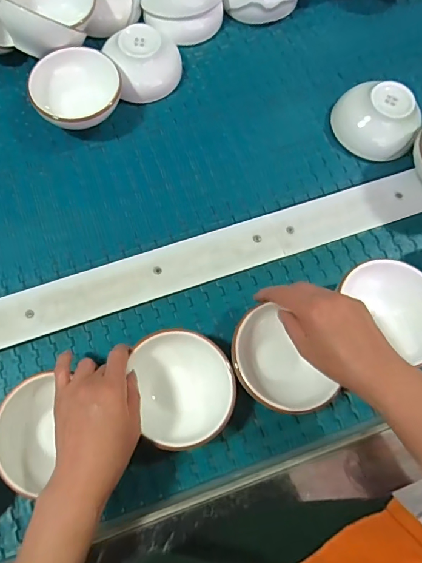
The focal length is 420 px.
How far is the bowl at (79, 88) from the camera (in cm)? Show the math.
Endpoints: (27, 86), (121, 86)
True span ≈ 11.6 cm
Apparent span = 121 - 27 = 94 px
Depth = focal length × true span / apparent span = 420 × 11.6 / 94 = 51.8 cm
